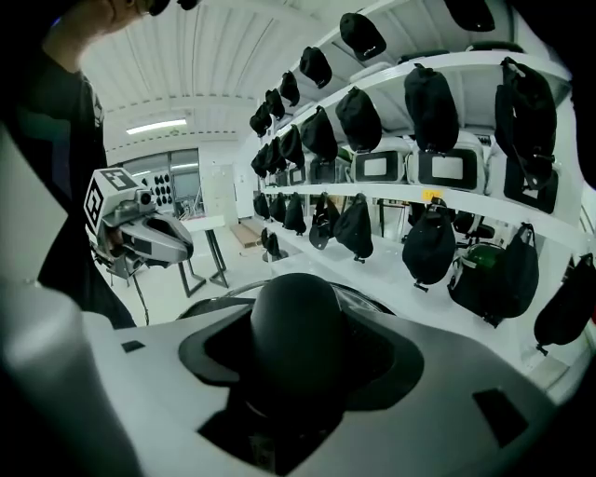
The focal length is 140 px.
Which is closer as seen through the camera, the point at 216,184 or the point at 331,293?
the point at 331,293

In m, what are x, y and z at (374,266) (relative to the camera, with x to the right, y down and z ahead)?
(0.401, 0.151, 0.650)

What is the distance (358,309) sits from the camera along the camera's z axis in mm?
89

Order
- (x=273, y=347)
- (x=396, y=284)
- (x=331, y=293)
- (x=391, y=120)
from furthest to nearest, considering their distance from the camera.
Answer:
(x=391, y=120) > (x=396, y=284) > (x=331, y=293) > (x=273, y=347)

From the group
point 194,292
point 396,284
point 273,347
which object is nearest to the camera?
point 273,347

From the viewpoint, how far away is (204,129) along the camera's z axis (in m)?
2.93

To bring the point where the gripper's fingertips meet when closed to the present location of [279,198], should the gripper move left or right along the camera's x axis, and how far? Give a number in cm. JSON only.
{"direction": "left", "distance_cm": 10.9}

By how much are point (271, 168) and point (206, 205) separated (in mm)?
3375

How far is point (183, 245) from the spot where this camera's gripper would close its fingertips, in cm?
15.0

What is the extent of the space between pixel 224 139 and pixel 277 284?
15.682 feet

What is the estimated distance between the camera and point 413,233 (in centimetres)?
33.4

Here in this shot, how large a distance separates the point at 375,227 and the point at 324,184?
2.20 m

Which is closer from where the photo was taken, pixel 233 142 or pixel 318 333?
pixel 318 333

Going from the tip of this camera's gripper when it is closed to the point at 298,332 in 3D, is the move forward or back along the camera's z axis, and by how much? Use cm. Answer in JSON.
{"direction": "back", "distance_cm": 3.1}

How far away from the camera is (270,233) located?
54.72 inches

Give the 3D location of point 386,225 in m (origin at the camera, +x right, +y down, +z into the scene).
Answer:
(1.950, -0.239, 2.692)

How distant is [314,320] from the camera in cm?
8.2

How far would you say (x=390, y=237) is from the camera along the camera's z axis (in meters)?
2.65

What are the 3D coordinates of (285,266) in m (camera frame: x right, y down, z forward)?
(-0.115, 0.336, 1.559)

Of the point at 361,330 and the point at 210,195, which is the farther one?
the point at 210,195

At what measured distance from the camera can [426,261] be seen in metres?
0.28

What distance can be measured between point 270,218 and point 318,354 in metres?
1.48

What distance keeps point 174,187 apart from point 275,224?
3.93 m

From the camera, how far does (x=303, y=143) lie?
1.882 feet

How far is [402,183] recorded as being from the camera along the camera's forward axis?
51.2cm

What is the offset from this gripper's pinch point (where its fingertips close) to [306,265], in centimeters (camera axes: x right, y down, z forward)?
(13.3, 26.1, 144.9)

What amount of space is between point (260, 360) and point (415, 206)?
90.94 inches
